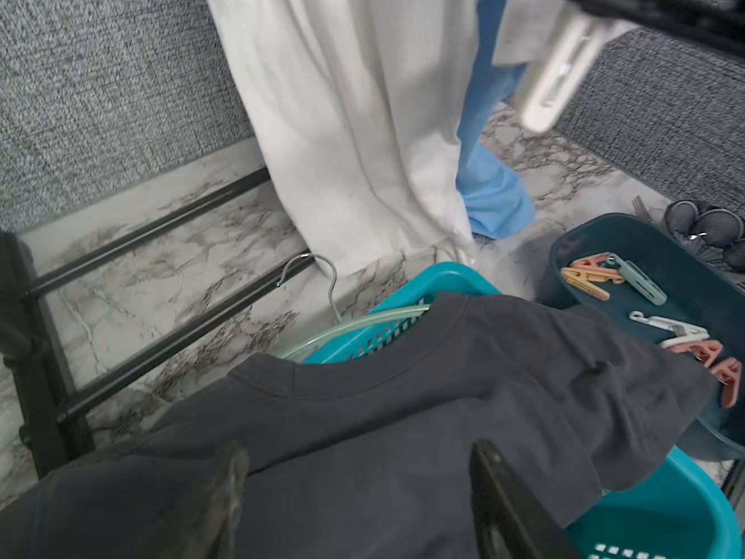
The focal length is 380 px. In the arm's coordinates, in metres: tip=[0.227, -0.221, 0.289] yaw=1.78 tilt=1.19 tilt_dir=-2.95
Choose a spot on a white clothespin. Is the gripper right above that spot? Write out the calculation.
White clothespin: pixel (556, 70)
Spot straight below the gripper: (335, 535)
Error right in the image ≈ 0.074 m
Error up in the image ≈ 0.109 m
Image right, in the arm's axes = (cos(yaw), sin(yaw)) = (cos(1.78), sin(1.78)) = (-0.208, 0.978)
Image up, in the arm's axes = (-sin(yaw), cos(yaw)) = (-0.978, -0.208)
Move = error right × image right + error up × image up = 0.074 × (-0.208, 0.978) + 0.109 × (-0.978, -0.208) = (-0.122, 0.050) m
Target = tip + move = (0.227, -0.221) + (-0.122, 0.050) = (0.105, -0.171) m
Distance to move = √((-0.122)² + 0.050²) = 0.132 m
Lined up (within 0.02 m)? 0.132 ≥ 0.02, so no
